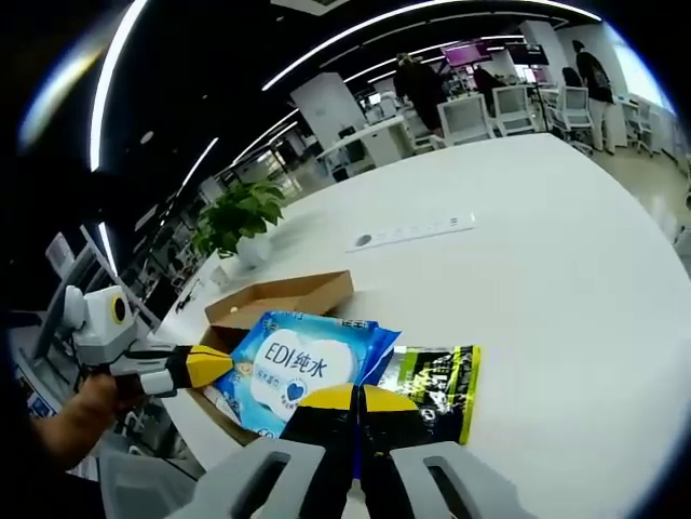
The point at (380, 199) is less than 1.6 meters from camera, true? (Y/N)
Y

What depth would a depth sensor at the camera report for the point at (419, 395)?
0.226 meters

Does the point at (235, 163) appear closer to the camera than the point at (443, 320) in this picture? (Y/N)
N

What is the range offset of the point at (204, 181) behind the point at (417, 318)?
4.720 meters

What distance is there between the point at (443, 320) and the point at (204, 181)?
7.070 meters

